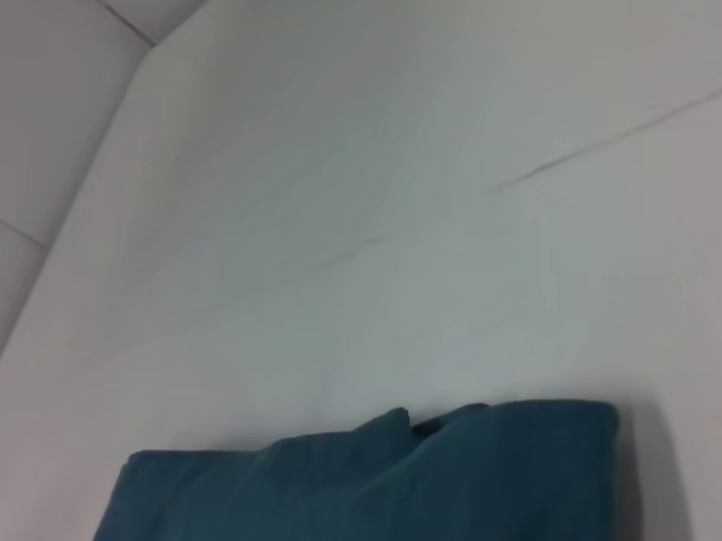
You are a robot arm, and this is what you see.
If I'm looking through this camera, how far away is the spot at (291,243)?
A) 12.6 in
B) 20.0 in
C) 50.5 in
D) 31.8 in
B
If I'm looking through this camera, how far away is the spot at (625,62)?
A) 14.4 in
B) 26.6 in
A
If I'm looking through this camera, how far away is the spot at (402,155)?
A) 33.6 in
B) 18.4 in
B
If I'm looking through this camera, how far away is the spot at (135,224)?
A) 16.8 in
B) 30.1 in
B
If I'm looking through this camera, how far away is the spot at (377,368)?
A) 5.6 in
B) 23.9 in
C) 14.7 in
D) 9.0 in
C
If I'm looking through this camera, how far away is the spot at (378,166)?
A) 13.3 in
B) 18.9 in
B
